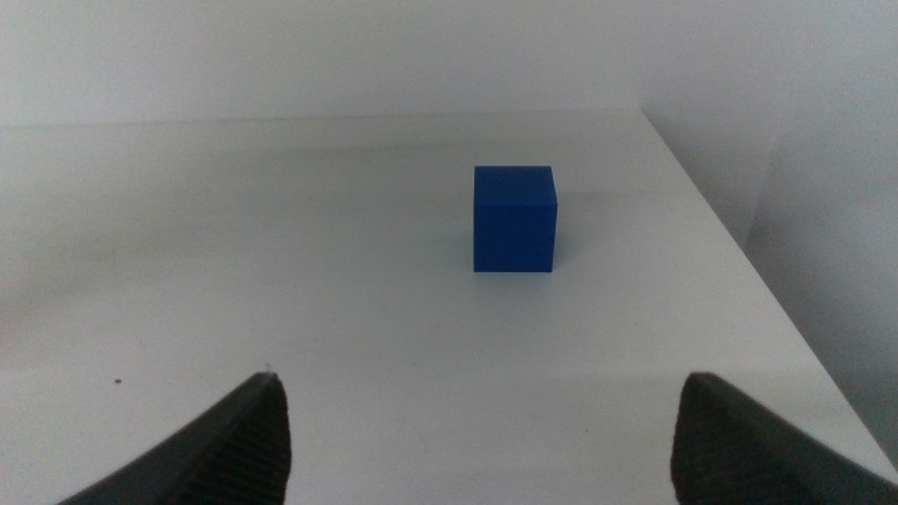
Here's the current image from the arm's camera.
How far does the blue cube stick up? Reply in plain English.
Its top is 50 mm up.
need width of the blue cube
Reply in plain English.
Approximately 47 mm.
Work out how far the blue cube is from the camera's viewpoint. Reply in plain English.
Looks like 365 mm.
